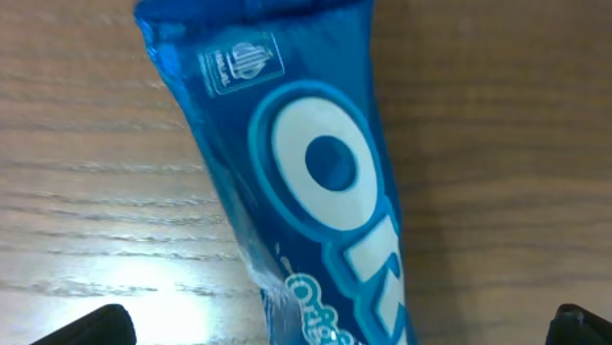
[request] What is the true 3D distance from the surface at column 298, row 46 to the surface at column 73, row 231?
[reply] Approximately 9 centimetres
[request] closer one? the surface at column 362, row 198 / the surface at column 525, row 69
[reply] The surface at column 362, row 198
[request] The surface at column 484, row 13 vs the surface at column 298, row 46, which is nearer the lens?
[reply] The surface at column 298, row 46
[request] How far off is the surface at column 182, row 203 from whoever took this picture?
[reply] Approximately 13 centimetres
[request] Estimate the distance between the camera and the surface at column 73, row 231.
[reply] Approximately 14 centimetres
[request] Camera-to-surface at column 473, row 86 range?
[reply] Approximately 13 centimetres
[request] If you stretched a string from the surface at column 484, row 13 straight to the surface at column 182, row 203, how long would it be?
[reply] Approximately 11 centimetres
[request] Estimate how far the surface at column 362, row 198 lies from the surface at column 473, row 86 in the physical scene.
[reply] Approximately 6 centimetres
